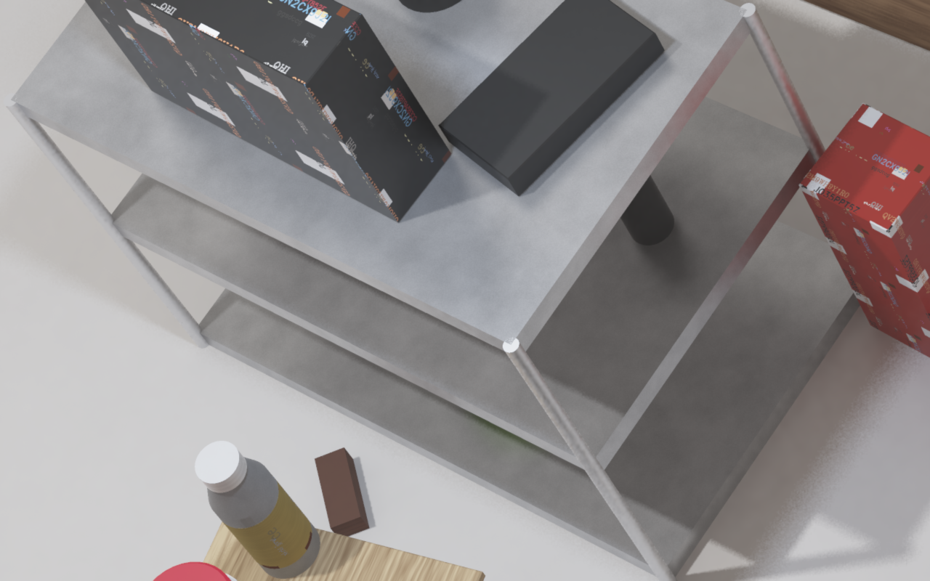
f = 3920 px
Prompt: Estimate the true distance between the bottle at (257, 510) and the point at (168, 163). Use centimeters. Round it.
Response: approx. 23 centimetres

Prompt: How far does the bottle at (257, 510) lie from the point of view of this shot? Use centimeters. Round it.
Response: approx. 247 centimetres

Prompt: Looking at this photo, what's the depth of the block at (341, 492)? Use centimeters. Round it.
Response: approx. 269 centimetres

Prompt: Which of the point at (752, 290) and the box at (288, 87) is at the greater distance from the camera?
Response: the point at (752, 290)

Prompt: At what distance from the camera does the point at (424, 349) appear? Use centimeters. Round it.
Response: approx. 253 centimetres

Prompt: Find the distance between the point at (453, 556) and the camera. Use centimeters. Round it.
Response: approx. 265 centimetres

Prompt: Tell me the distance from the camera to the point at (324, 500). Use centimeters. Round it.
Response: approx. 269 centimetres

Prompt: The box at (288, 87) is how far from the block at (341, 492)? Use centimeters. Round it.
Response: approx. 47 centimetres

